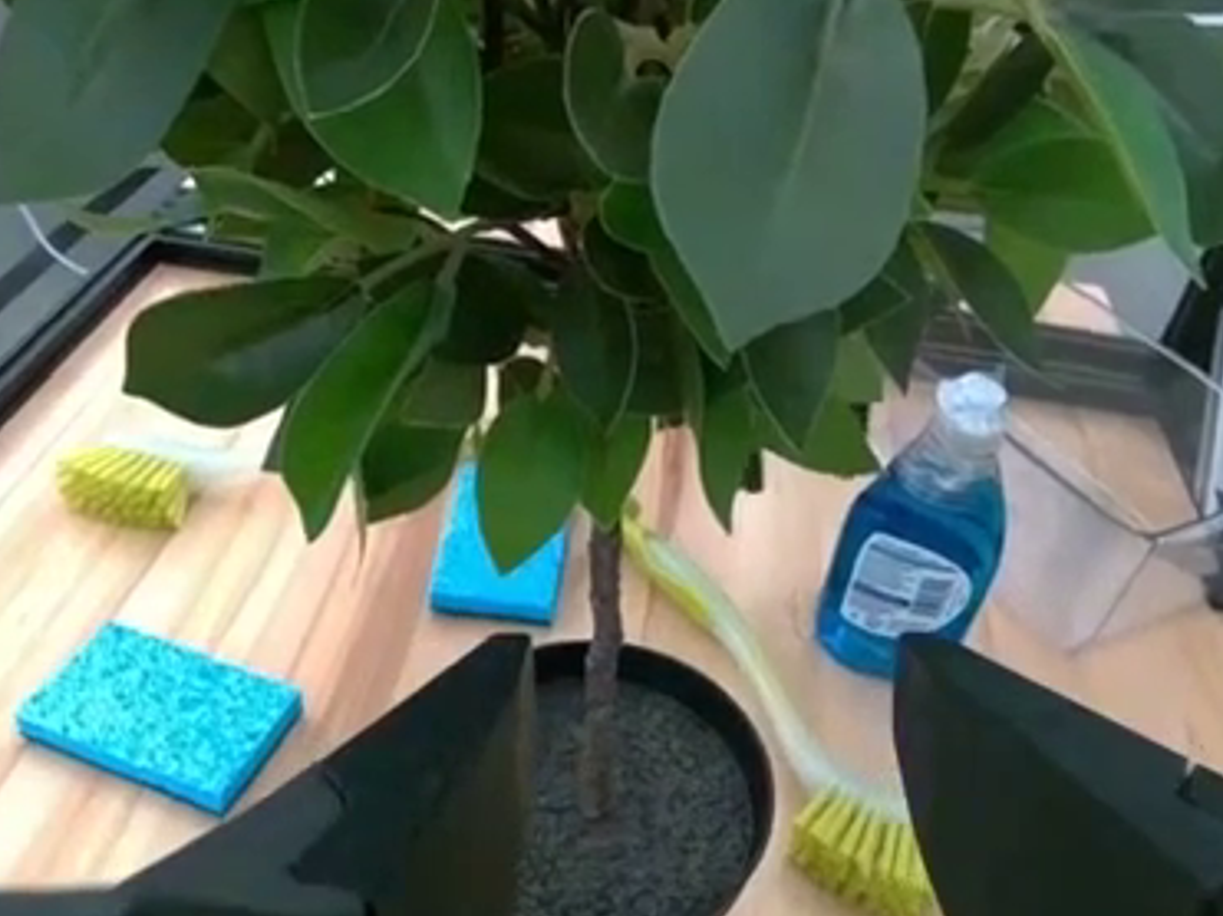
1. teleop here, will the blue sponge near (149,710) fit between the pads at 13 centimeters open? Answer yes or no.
yes
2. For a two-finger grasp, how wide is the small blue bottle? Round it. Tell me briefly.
Looks like 7 centimeters.
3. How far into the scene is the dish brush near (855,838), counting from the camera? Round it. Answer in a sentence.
Its depth is about 43 centimeters.
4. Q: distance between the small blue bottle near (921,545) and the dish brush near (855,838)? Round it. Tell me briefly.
13 centimeters
